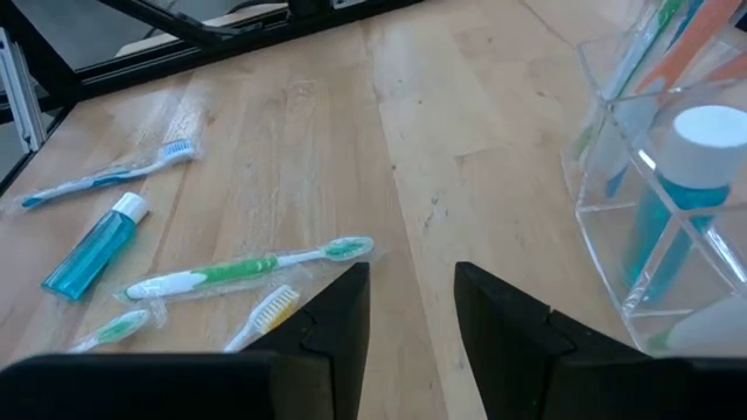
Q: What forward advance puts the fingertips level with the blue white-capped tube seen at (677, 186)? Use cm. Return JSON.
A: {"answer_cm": 4.1}
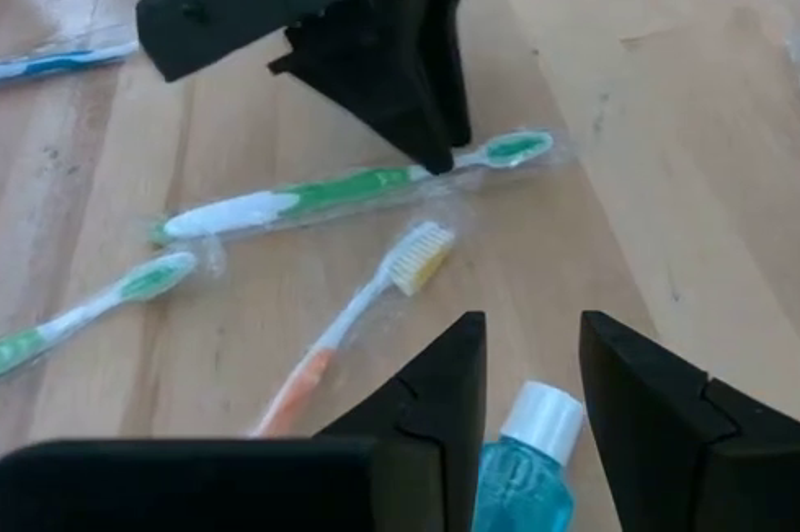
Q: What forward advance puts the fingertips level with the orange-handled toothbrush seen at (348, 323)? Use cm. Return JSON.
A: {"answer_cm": 8.3}
